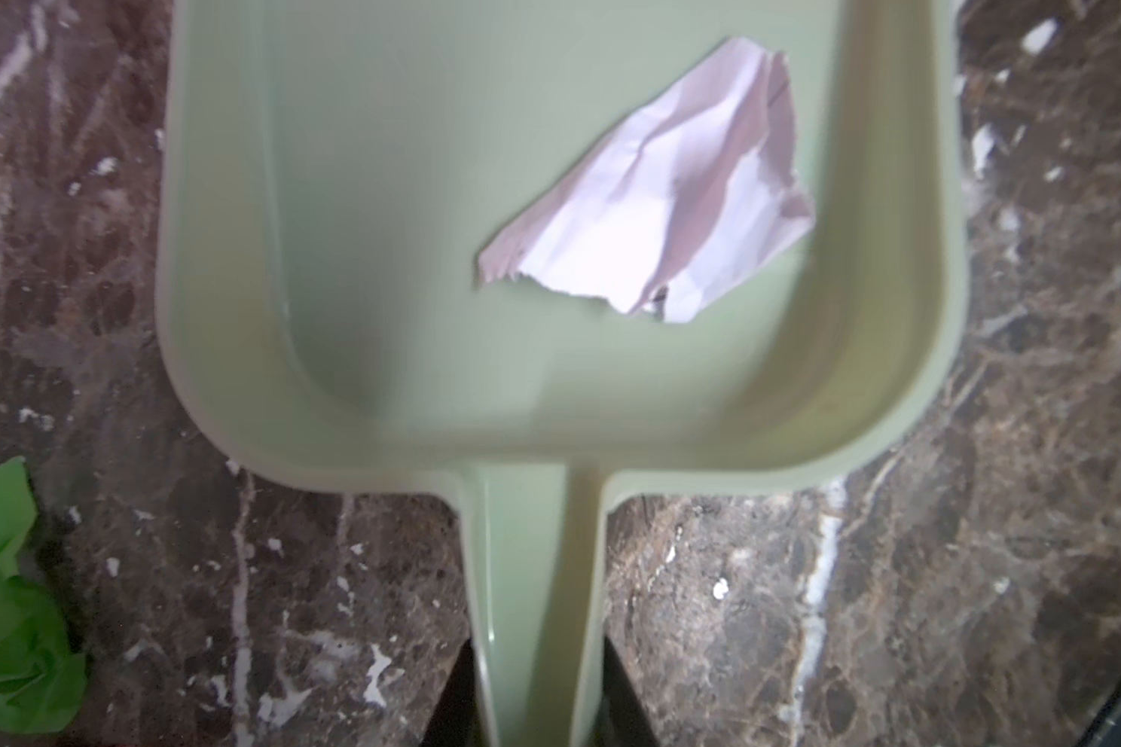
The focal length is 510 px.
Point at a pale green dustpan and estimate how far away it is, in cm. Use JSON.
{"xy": [398, 80], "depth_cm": 10.5}
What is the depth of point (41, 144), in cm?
15.2
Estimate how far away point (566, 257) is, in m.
0.10
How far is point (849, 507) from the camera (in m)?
0.13
